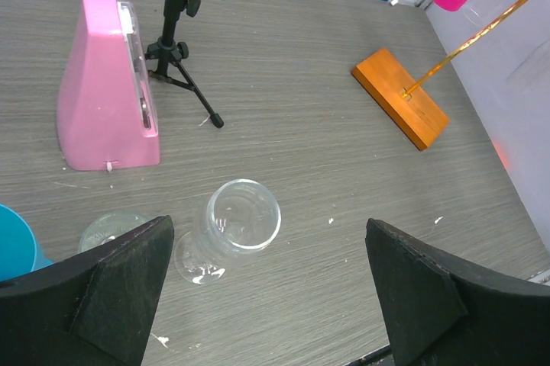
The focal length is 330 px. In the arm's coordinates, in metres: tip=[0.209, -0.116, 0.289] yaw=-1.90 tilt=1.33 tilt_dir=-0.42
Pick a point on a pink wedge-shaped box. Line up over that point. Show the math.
Pink wedge-shaped box: pixel (106, 117)
Where the gripper would land: (178, 295)
Offset right in the image ≈ -0.104 m
Offset up in the image ≈ 0.153 m
Image right, in the arm's axes = (cos(yaw), sin(yaw)) = (cos(-1.90), sin(-1.90)) = (-0.323, -0.946)
Image up, in the arm's axes = (-sin(yaw), cos(yaw)) = (0.946, -0.323)
Move = offset right × image right + offset up × image up = -0.104 × (-0.323, -0.946) + 0.153 × (0.946, -0.323) = (0.178, 0.049) m
Goal = tip + move = (0.209, -0.116) + (0.178, 0.049) = (0.387, -0.067) m
Length of the move = √(0.178² + 0.049²) = 0.185 m
Lined up already (within 0.02 m)? 0.185 ≥ 0.02, so no
